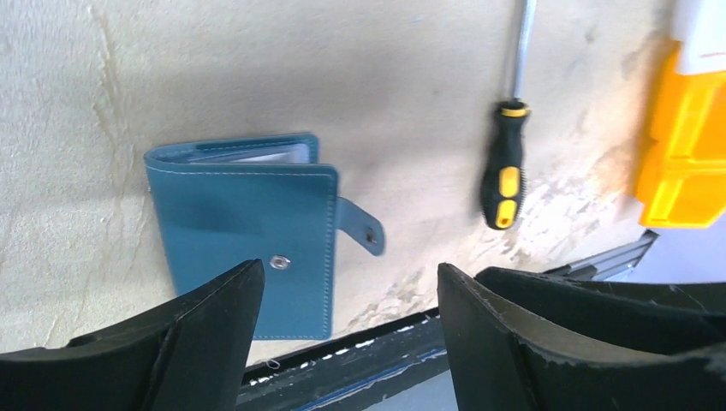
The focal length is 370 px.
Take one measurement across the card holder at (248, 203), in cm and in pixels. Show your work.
Real size ≈ 10.2 cm
Opposite edges: (164, 248), (382, 229)
Size in the image = √((382 - 164)² + (248 - 229)²) = 219 px
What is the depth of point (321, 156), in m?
0.196
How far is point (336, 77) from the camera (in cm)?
17.6
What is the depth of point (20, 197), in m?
0.136
